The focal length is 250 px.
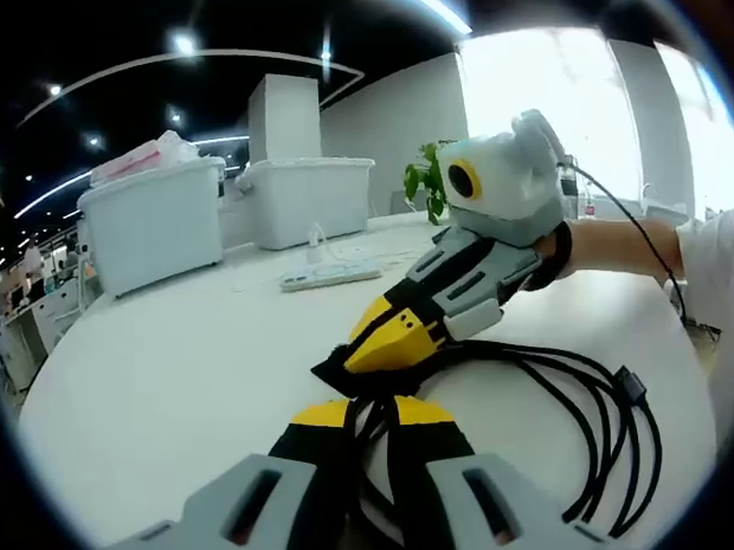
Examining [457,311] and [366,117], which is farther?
[366,117]

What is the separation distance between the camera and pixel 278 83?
228.4 cm

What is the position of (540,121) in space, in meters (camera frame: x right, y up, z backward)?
(0.098, 0.089, -0.097)

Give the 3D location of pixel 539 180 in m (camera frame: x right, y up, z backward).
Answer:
(0.100, 0.056, -0.113)

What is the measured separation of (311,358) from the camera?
185mm

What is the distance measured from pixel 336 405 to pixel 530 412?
10.8 centimetres

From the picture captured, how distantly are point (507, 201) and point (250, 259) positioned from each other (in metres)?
0.63

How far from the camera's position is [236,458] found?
93 millimetres

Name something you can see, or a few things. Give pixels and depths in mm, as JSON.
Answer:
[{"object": "power strip", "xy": [330, 273], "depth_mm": 360}, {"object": "black strap", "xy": [328, 369], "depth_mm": 164}]

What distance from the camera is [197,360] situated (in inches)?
7.22

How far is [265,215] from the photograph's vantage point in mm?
632

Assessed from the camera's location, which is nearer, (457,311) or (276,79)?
(457,311)

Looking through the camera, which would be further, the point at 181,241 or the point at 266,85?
the point at 266,85

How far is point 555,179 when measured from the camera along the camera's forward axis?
0.367ft

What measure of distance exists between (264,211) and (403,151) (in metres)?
2.75

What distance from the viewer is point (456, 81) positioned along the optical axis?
2026 mm

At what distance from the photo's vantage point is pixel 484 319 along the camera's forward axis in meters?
0.13

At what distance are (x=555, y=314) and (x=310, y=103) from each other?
346.0 cm
